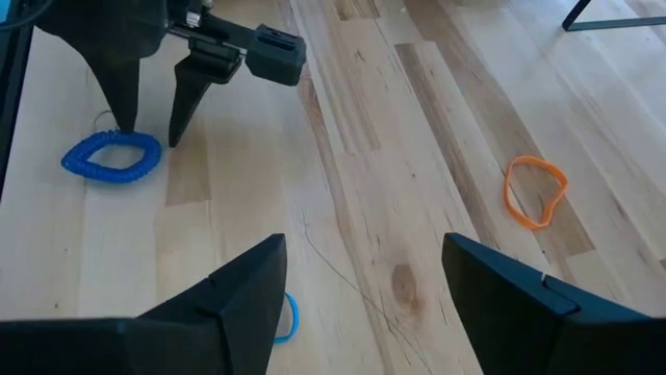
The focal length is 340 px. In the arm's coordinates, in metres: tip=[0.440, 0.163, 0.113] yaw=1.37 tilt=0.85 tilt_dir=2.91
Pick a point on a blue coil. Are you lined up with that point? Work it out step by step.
Blue coil: pixel (75, 163)
Where the gripper would land, going straight down: (350, 306)
Gap right in the picture ~ -0.189 m
Gap up in the picture ~ 0.085 m
Picture right, in the arm's axes = (cos(yaw), sin(yaw)) = (cos(1.37), sin(1.37)) = (0.199, 0.980)
Picture up, in the arm's axes = (-sin(yaw), cos(yaw)) = (-0.980, 0.199)
Move = gap right * picture right + gap up * picture up = -0.189 * (0.199, 0.980) + 0.085 * (-0.980, 0.199) = (-0.121, -0.168) m
Target = tip + move = (0.440, 0.163) + (-0.121, -0.168) = (0.319, -0.005) m
Length of the move = sqrt((-0.121)**2 + (-0.168)**2) = 0.207 m
Lined up (within 0.02 m)? 0.207 >= 0.02, so no
